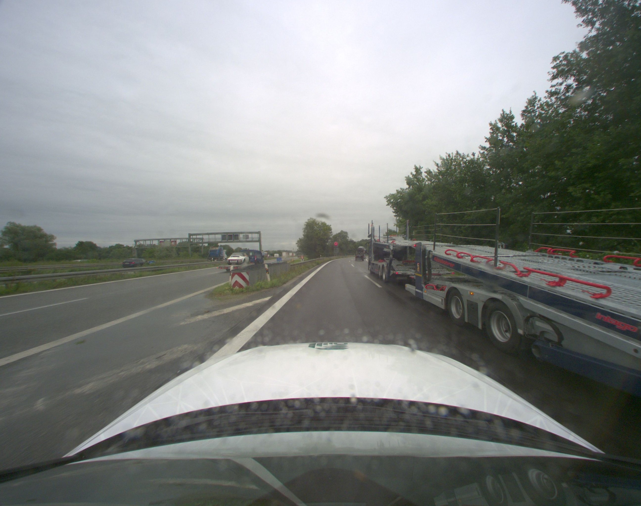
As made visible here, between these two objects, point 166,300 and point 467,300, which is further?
point 166,300

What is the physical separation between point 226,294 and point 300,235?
50.0 metres

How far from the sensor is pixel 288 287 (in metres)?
10.8

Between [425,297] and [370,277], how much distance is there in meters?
9.33

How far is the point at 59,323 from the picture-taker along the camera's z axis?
581 cm

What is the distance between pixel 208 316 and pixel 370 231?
1403 centimetres

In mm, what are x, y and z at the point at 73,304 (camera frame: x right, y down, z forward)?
(-8606, 1781, 8203)

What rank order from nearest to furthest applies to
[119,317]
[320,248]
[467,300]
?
[467,300] → [119,317] → [320,248]

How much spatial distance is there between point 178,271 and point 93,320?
2032 cm

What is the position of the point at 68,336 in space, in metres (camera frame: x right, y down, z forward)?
(-5.17, 1.68, 4.83)

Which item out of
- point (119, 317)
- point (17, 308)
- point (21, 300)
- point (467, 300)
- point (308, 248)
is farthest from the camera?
point (308, 248)

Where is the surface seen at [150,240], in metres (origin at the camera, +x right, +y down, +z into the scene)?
(-57.88, -3.53, 79.50)

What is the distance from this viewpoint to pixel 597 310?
2.37 metres

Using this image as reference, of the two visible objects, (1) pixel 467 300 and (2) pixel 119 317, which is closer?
(1) pixel 467 300

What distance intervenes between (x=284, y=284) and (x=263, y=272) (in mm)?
1239

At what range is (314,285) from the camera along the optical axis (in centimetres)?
1162

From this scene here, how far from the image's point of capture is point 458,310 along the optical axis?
4935 millimetres

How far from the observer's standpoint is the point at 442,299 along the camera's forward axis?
5.73 metres

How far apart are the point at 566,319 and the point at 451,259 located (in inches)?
103

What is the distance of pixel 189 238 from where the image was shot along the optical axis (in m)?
71.1

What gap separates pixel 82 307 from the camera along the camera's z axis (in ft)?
25.5

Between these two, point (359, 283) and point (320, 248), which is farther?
point (320, 248)

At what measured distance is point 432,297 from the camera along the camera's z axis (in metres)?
6.22
